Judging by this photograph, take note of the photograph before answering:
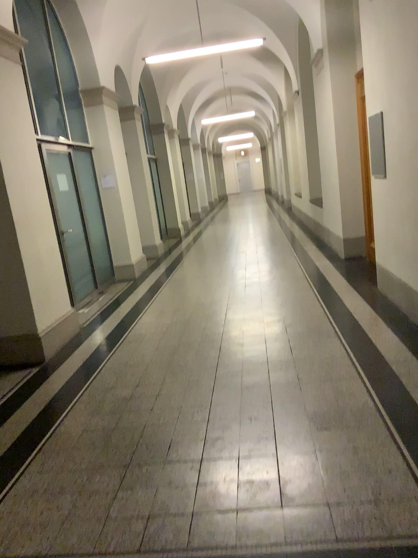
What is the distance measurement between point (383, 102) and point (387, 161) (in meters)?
0.52

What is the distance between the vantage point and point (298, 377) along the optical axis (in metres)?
3.29

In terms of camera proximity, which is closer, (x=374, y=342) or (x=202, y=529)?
(x=202, y=529)

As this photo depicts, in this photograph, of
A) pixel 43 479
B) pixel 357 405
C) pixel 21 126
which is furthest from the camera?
pixel 21 126

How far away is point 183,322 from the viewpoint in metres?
4.93

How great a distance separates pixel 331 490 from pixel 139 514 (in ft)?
2.89

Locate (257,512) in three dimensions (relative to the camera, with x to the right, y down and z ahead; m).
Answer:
(0.21, 1.05, 2.03)

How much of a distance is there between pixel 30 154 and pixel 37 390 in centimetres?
219

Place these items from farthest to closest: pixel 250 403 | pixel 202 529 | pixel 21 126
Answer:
pixel 21 126 → pixel 250 403 → pixel 202 529

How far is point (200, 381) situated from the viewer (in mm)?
3439

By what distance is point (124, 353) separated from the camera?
425 cm

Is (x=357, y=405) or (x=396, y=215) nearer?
(x=357, y=405)

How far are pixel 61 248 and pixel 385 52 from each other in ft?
11.7

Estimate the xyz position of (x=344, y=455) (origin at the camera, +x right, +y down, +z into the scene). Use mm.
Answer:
(686, 920, 2338)

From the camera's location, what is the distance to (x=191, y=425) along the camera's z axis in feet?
9.28

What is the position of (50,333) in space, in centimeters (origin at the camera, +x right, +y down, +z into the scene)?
(-155, 60, 456)

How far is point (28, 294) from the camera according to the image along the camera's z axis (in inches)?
170

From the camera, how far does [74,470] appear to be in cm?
252

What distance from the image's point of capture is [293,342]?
3955mm

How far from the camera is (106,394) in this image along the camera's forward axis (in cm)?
343

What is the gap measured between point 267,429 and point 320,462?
417 millimetres

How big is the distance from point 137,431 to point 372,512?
1.44 meters

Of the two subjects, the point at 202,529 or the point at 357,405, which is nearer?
the point at 202,529
